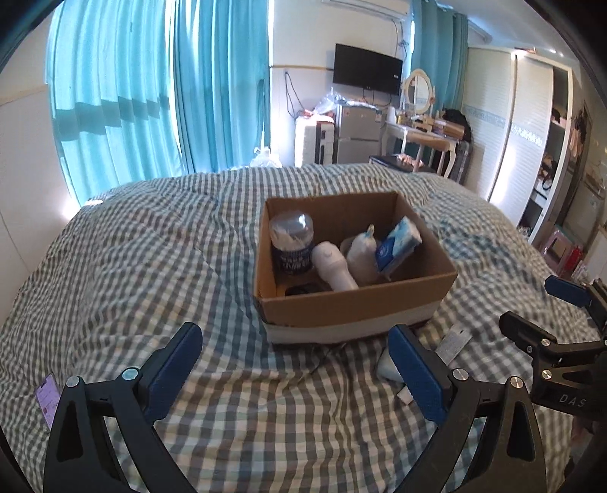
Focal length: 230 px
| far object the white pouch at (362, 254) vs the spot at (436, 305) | the white pouch at (362, 254) |
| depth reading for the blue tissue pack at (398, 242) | 278 millimetres |
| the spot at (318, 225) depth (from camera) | 366 millimetres |
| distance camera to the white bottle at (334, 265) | 310 millimetres |
